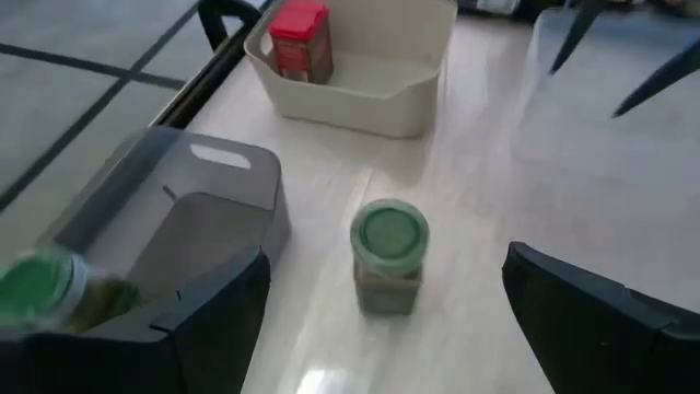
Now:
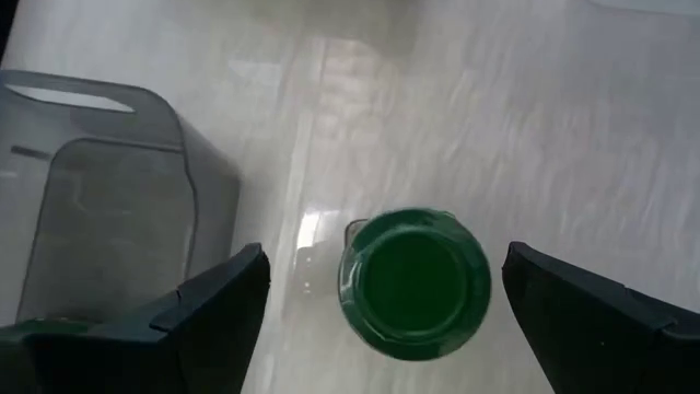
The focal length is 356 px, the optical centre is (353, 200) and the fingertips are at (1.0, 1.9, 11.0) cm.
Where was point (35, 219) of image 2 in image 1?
[148, 240]
